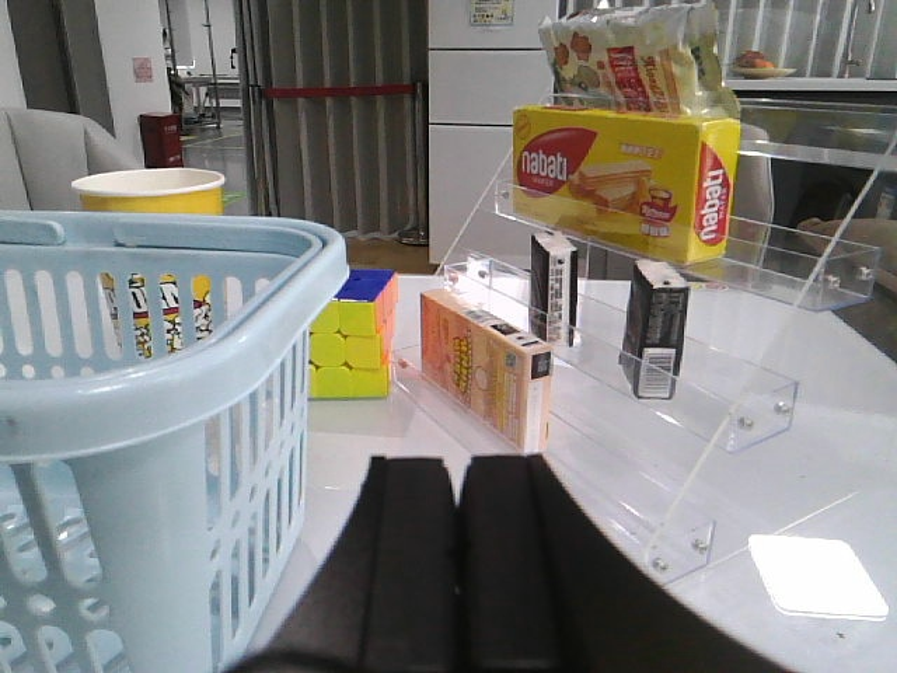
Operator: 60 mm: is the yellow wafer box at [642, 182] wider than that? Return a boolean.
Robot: True
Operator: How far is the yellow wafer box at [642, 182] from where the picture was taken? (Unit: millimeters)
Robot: 469 mm.
